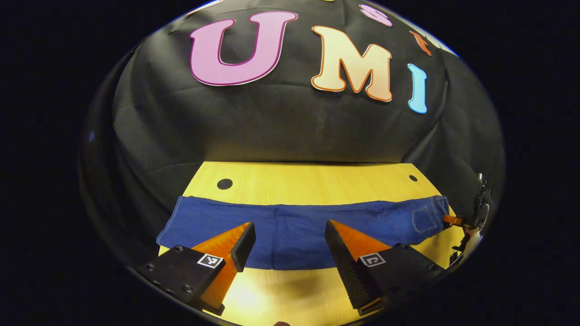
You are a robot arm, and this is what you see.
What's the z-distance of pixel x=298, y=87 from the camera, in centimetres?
Around 13.5 cm.
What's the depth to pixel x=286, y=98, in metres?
0.146 m, roughly.
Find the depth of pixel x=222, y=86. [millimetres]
124 mm.
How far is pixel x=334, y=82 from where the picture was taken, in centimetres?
Roughly 13.1 cm.
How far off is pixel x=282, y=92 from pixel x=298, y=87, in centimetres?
About 1.9 cm.
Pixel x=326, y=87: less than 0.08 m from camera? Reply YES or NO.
NO
